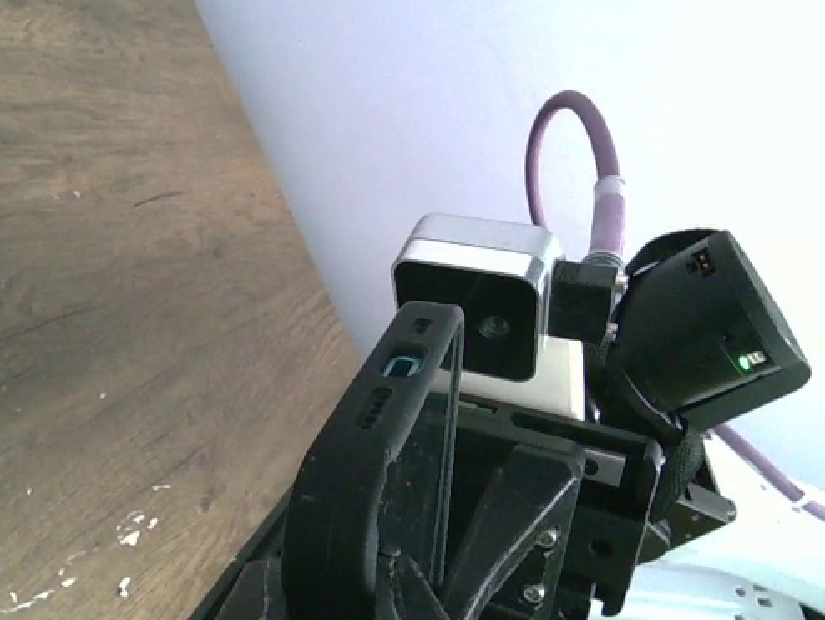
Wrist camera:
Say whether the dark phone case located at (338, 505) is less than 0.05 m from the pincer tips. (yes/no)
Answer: Yes.
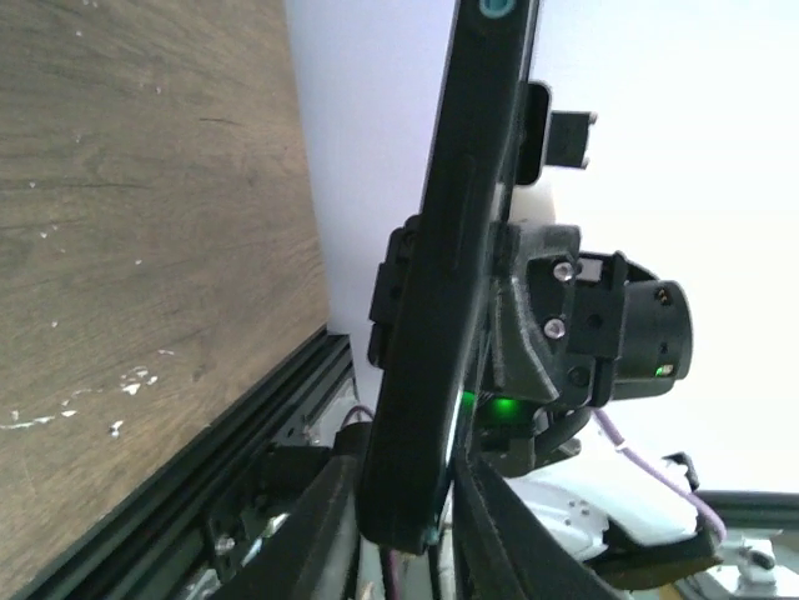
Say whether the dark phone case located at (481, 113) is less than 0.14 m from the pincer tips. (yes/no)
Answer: Yes.
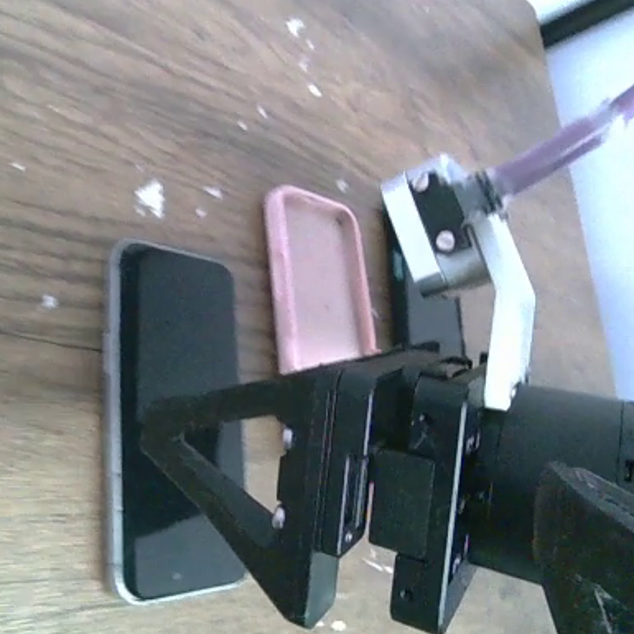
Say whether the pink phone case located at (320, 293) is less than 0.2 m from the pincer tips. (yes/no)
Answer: No.
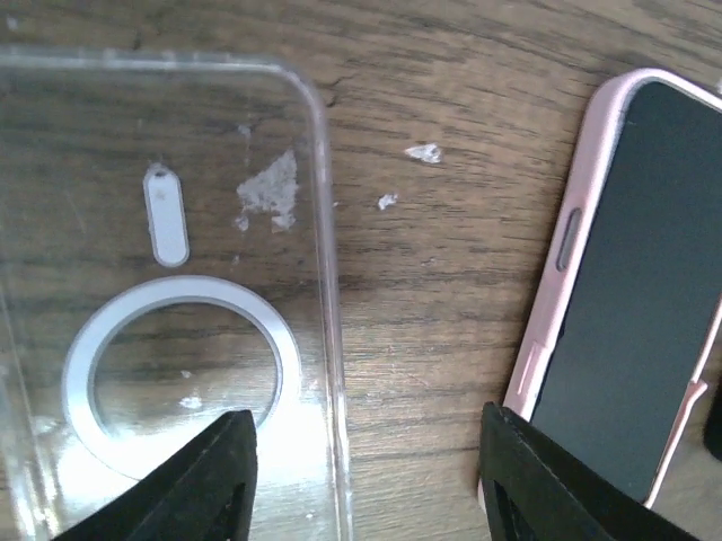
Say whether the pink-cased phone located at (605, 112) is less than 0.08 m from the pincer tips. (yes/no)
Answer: No.
